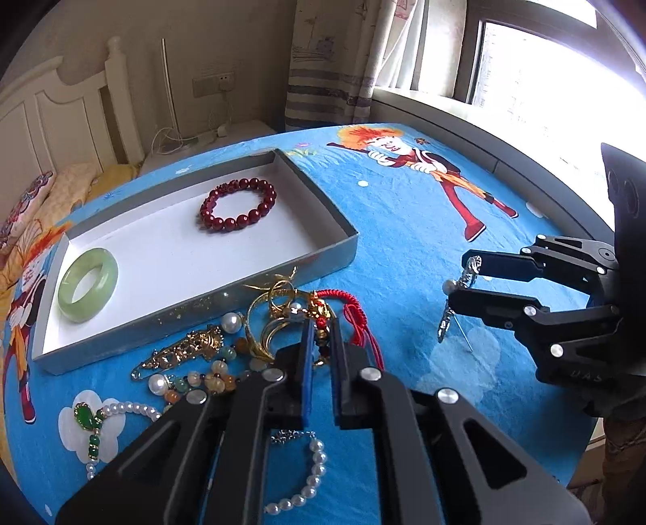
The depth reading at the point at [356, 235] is 17.1 centimetres.
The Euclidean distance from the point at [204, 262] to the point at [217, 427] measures 15.3 centimetres.
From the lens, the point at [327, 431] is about 11.7 centimetres away.
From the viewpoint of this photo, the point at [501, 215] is 26.3 centimetres away.
